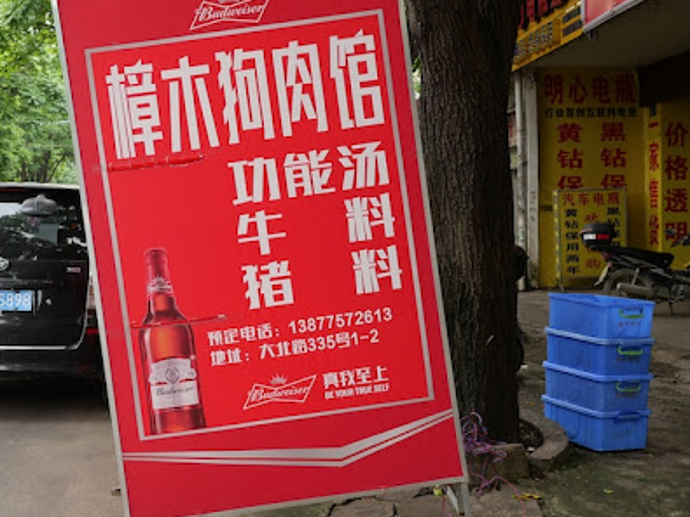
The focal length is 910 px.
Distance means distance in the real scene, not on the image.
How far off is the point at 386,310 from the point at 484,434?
1228 mm

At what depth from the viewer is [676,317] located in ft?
36.9

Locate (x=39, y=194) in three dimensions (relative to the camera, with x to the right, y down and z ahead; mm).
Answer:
(-2260, -470, 6573)

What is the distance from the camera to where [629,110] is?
561 inches

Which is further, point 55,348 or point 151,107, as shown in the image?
point 55,348

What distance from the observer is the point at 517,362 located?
4945mm

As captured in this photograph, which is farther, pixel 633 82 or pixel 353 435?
pixel 633 82

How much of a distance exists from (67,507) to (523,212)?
10560 mm

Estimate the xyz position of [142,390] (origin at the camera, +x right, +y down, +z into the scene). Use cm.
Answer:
(-82, 53, 366)

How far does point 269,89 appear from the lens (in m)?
3.64

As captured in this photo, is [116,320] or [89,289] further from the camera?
[89,289]

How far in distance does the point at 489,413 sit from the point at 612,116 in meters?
10.5

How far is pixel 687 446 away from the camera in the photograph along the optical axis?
17.9 feet

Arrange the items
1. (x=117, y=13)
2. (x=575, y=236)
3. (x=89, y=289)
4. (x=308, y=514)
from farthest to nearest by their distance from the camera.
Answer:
(x=575, y=236) → (x=89, y=289) → (x=308, y=514) → (x=117, y=13)

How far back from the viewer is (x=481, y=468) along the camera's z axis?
4561 mm

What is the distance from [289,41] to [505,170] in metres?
1.68

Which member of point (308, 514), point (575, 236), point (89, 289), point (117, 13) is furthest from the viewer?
point (575, 236)

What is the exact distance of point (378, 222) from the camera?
3.77 metres

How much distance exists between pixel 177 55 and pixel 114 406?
143 centimetres

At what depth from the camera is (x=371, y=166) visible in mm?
3753

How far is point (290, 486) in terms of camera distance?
374 centimetres

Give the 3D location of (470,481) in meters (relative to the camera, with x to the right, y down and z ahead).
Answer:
(0.60, 1.08, 4.53)

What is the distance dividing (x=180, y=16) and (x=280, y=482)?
193 cm
